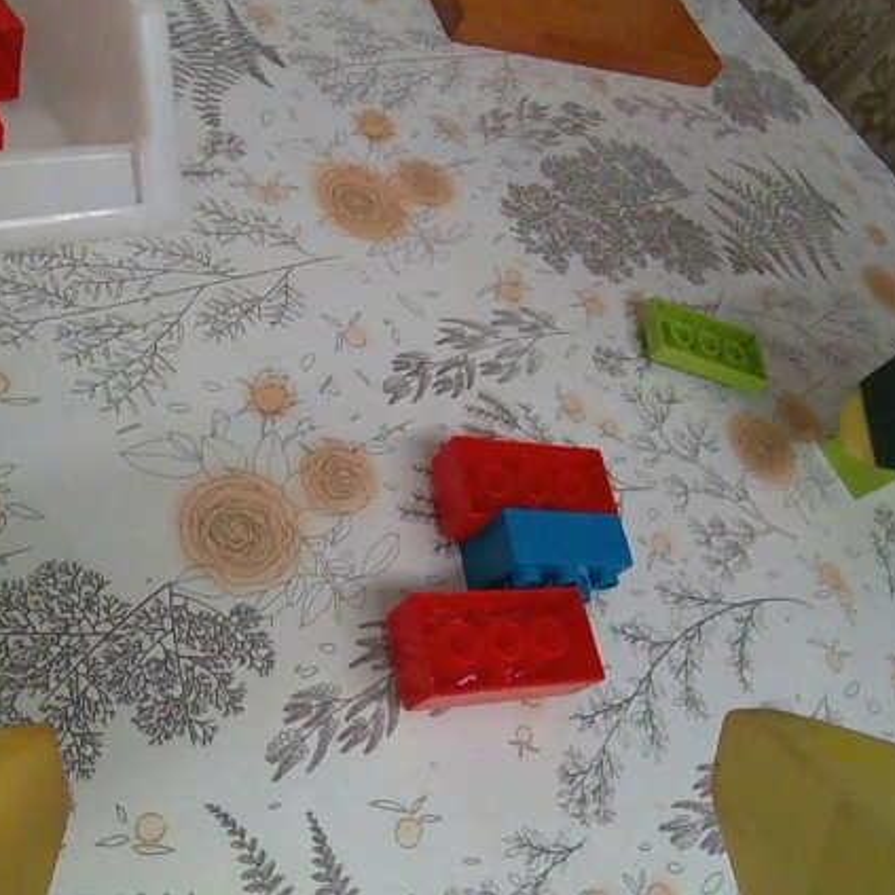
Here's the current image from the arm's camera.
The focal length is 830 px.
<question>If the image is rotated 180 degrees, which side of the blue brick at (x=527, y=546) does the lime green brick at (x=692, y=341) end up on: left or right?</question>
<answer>left</answer>
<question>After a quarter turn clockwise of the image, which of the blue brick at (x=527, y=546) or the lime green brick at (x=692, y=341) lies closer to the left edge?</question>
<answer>the blue brick</answer>
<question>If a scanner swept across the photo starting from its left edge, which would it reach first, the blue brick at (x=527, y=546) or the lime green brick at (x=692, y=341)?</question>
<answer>the blue brick</answer>
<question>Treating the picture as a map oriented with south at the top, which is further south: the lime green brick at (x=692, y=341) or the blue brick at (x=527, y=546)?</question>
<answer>the lime green brick</answer>
